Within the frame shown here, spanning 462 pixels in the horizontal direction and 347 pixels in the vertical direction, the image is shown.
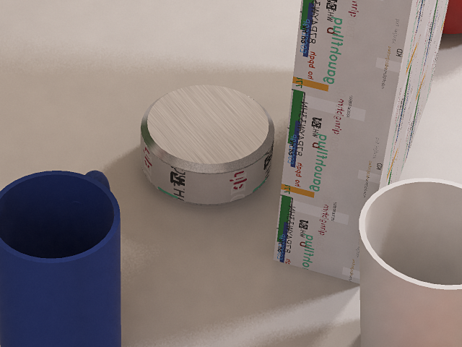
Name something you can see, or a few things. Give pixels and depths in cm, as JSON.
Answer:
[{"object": "mug", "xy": [64, 285], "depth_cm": 63.1}]

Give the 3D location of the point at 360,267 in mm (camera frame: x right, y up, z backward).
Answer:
(69, -50, -686)

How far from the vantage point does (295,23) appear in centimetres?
96.2

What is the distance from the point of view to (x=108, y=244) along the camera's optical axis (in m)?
0.634

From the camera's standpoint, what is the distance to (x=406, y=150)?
0.839 meters

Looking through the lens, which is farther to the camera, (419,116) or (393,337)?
(419,116)

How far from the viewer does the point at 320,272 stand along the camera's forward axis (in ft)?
2.542

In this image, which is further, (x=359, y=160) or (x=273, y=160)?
(x=273, y=160)

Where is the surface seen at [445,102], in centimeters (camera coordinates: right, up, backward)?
(15.0, 5.0, -90.3)

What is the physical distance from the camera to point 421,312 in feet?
2.166

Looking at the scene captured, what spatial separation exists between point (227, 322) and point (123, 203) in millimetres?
115

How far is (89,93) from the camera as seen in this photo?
889 mm

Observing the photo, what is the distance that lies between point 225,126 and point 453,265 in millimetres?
178

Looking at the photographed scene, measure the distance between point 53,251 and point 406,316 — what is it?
19.3 cm

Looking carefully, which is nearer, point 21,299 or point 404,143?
point 21,299

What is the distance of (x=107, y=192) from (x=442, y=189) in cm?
18.3

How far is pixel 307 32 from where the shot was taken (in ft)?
2.181

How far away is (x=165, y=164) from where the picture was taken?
0.797m
